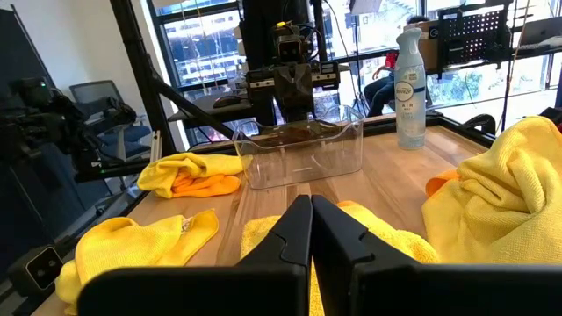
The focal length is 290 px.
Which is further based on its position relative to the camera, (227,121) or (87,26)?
(87,26)

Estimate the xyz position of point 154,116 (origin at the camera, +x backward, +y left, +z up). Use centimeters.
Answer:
(-73.2, 34.0, 11.1)

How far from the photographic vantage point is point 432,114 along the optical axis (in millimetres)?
768

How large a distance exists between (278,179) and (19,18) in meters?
3.31

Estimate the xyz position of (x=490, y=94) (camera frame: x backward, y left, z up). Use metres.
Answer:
(-3.226, -2.333, 0.741)

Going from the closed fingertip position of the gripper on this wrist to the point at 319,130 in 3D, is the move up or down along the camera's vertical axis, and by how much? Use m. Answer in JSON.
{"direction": "up", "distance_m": 0.075}

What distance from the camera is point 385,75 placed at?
3.82 metres

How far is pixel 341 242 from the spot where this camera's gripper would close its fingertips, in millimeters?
41

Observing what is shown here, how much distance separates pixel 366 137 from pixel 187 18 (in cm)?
339.8

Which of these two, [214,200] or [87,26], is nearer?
[214,200]

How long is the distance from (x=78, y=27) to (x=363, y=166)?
144.14 inches

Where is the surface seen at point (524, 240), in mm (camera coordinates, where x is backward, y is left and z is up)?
(-255, -216, -74)

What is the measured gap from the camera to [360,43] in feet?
12.29

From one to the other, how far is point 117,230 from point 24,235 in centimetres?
233.8

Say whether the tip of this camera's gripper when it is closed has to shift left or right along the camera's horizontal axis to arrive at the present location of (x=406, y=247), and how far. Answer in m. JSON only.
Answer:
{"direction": "right", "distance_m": 0.098}

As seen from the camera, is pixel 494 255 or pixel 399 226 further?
pixel 399 226

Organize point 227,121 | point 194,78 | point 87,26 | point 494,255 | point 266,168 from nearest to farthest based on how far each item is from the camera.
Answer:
point 494,255 → point 266,168 → point 227,121 → point 87,26 → point 194,78

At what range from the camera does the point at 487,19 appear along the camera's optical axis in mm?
2310

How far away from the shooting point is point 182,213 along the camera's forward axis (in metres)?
0.53

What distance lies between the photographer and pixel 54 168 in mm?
2390

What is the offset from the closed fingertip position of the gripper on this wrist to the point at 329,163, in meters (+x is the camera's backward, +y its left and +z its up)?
(-0.441, -0.073, 0.010)

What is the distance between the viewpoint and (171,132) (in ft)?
2.57

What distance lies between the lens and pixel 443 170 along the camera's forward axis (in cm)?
51.0

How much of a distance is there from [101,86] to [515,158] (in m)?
3.73

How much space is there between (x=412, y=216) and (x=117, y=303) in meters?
0.42

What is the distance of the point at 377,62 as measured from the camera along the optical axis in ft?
12.47

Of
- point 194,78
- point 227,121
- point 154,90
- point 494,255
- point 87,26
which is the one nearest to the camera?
point 494,255
